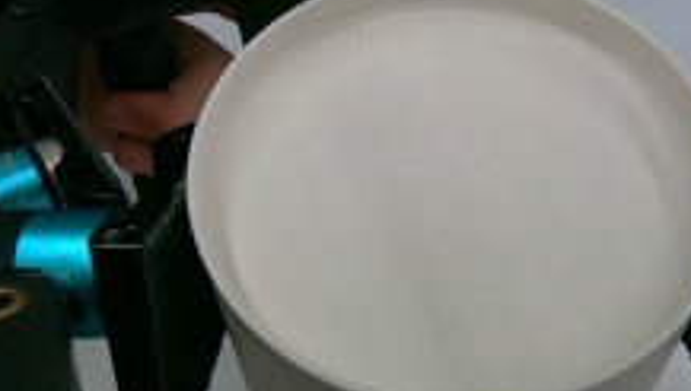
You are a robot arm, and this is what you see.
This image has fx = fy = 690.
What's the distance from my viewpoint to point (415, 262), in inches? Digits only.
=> 3.1
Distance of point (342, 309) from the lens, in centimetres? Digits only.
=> 7.6
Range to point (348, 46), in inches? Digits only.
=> 3.8
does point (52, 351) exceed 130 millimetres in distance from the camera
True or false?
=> false
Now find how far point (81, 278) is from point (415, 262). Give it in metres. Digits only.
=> 0.039
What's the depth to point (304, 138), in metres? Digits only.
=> 0.089
